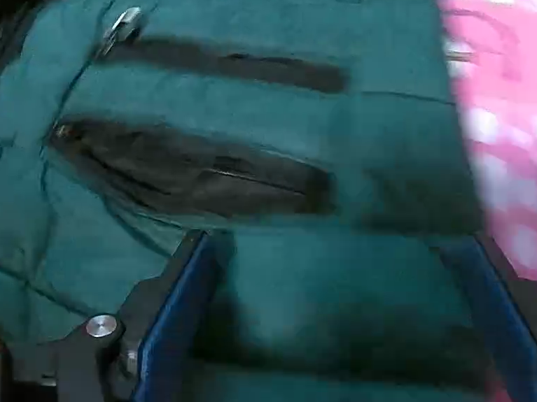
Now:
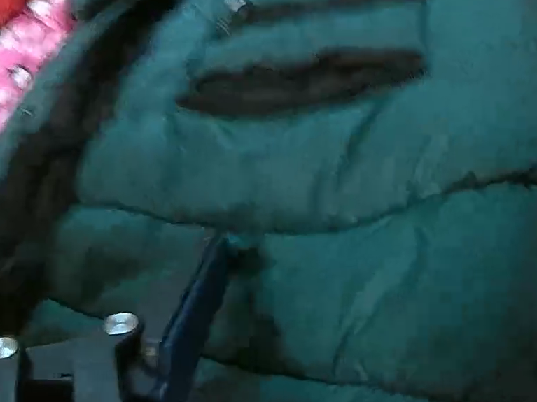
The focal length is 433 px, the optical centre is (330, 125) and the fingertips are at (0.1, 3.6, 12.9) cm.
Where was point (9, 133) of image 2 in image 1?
out of view
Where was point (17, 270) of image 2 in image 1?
out of view
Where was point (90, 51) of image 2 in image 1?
out of view
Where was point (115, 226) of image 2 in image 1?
out of view
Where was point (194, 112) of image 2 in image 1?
[69, 164]
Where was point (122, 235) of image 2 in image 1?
out of view
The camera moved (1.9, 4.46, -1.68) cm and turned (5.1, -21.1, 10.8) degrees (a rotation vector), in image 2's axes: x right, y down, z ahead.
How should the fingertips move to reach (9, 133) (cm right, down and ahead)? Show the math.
Match in image 1: out of view, so can't triangulate
Estimated depth ≈ 20.2 cm
Right of the camera ≈ -18.8 cm
Down from the camera ≈ 0.5 cm
Offset = (right, down, depth) − fingertips = (-18.8, 0.5, 20.2) − (0.1, 3.6, 12.9) = (-18.9, -3.1, 7.3) cm
Between the fingers? no
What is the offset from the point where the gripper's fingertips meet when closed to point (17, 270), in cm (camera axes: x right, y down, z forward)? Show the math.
Match in image 1: out of view, so can't triangulate
Estimated depth ≈ 15.9 cm
Right of the camera ≈ -15.1 cm
Down from the camera ≈ 7.0 cm
Offset = (right, down, depth) − fingertips = (-15.1, 7.0, 15.9) − (0.1, 3.6, 12.9) = (-15.2, 3.4, 3.0) cm
Between the fingers? no
